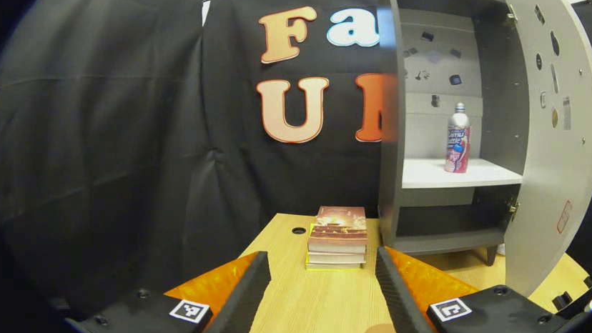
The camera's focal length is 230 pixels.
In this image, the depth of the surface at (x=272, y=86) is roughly 12in.
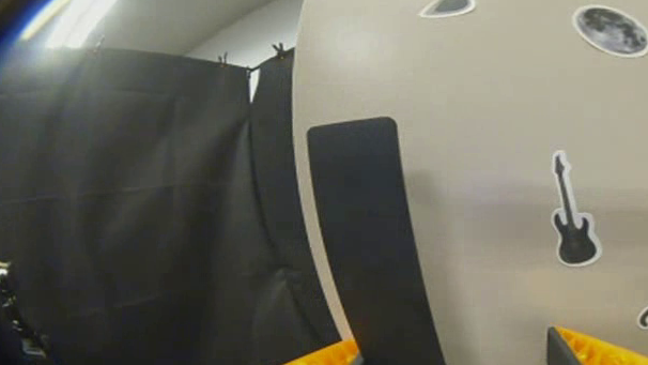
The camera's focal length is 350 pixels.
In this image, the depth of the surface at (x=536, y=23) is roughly 4in.
